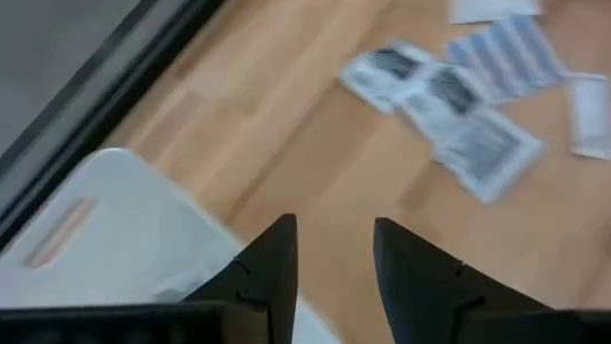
i need the depth for the spot at pixel (370, 232)
Measure in m.
Answer:
0.248 m
What is the distance between the camera and the spot at pixel (64, 47) (m)?
Answer:
1.398 m
Measure the spot at pixel (64, 47) to the spot at pixel (434, 159), straight line. Measure in m.
Answer:
1.606 m
the spot at pixel (70, 85) or the spot at pixel (595, 3) nearer to camera
Answer:
the spot at pixel (595, 3)
How far into the scene is the spot at pixel (252, 271), counting from the camera (m)?
Answer:
0.071 m
Quick one: depth of the spot at pixel (488, 257) (m)?
Answer:
0.229 m
What's the distance from my viewpoint to the spot at pixel (434, 159) (m)?
Answer:
0.252 m
